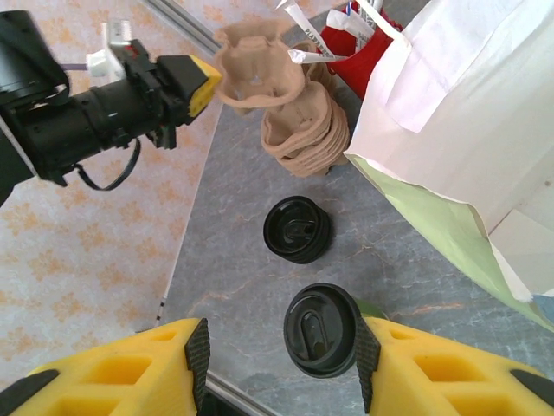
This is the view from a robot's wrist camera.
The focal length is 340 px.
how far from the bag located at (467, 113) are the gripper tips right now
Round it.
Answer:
Around 20 cm to the bag.
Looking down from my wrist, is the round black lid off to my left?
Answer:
no
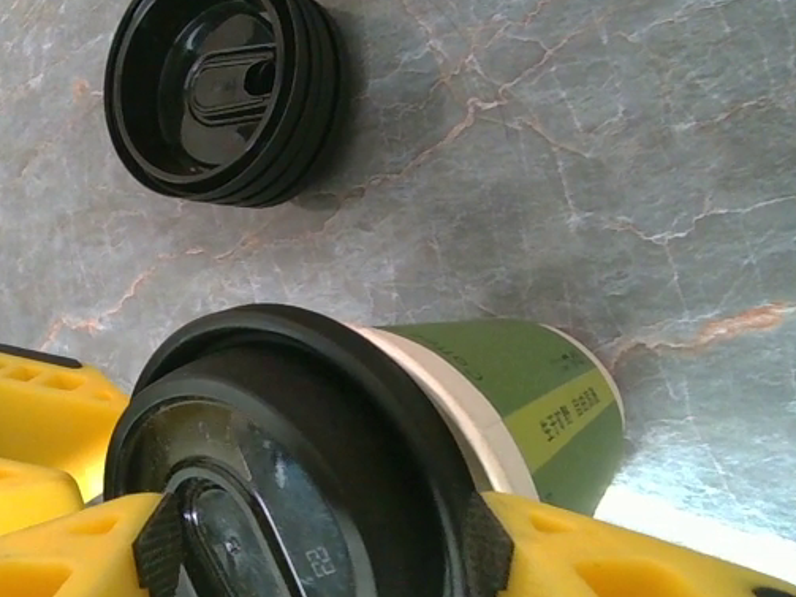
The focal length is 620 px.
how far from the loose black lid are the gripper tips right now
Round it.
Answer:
Around 19 cm to the loose black lid.
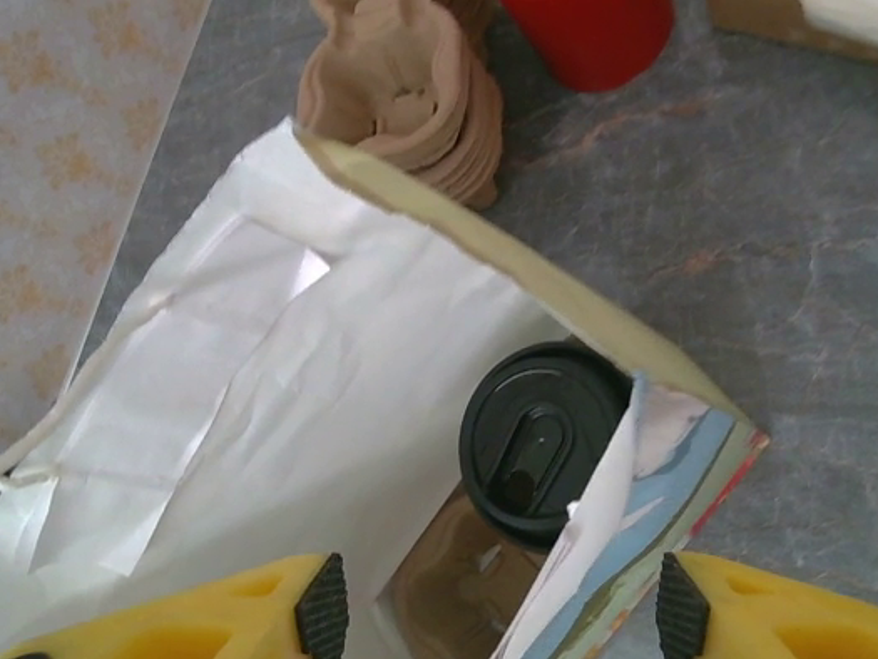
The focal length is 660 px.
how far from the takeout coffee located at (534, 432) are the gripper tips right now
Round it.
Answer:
Around 18 cm to the takeout coffee located at (534, 432).
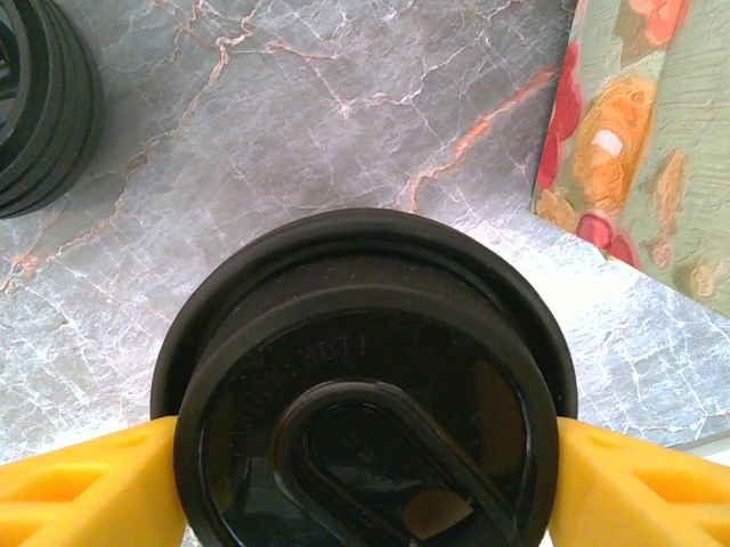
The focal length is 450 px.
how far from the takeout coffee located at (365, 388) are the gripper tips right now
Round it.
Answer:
Around 2 cm to the takeout coffee located at (365, 388).
